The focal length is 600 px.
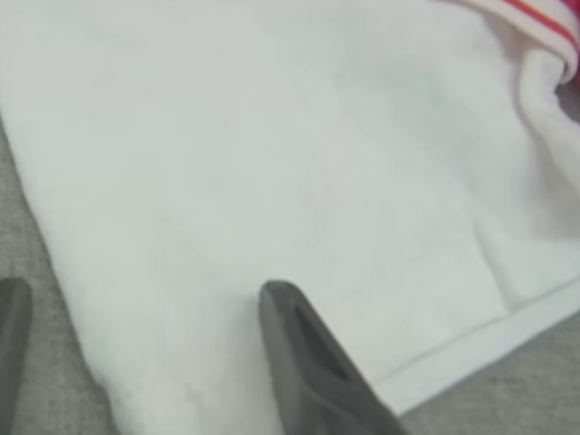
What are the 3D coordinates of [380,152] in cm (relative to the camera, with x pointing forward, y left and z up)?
(13.7, -1.9, 1.4)

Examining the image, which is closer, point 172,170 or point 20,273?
point 20,273

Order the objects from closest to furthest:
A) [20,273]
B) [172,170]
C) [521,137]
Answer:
[20,273], [172,170], [521,137]

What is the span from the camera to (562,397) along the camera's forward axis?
0.409ft

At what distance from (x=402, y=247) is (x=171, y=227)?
1.85 inches

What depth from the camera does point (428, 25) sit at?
0.490ft

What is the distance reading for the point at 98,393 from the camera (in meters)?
0.094

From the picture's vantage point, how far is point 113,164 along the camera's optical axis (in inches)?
4.58

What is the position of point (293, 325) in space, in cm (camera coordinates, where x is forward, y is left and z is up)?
(9.2, 0.0, -1.7)

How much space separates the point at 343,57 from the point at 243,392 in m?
0.082

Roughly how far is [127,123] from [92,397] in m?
0.058

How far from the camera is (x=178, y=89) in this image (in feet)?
0.429

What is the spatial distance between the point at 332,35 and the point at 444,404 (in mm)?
85

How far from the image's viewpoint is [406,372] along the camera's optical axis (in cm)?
11.5

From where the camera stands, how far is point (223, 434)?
0.311 ft

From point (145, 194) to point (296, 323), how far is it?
0.042m

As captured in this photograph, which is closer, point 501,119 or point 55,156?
point 55,156

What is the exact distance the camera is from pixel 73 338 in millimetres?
97

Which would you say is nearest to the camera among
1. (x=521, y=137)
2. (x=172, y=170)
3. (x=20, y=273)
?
(x=20, y=273)

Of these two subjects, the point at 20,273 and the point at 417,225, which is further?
the point at 417,225

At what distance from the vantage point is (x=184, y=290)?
0.107 metres

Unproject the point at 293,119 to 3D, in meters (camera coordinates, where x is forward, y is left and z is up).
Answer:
(0.135, 0.000, 0.021)

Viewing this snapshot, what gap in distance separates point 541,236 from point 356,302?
0.044 metres
